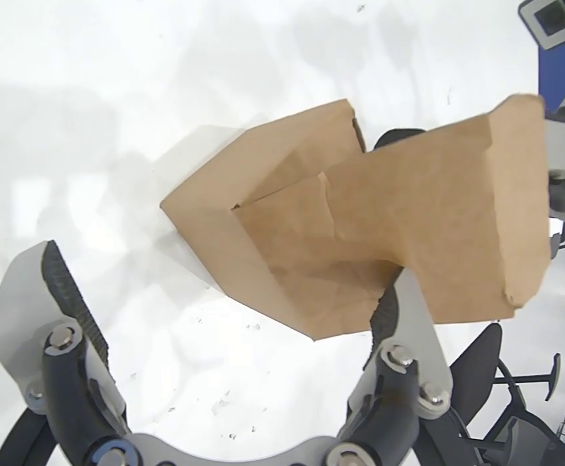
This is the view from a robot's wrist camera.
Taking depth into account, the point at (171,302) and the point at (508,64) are 531 millimeters apart.
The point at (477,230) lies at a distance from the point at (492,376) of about 1802 millimeters.
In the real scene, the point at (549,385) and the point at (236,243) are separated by 1907 millimeters, point to point.
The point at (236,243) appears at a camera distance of 147 millimeters.
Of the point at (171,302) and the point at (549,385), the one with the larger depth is the point at (549,385).
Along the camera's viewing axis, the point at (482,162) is 106 millimeters out.
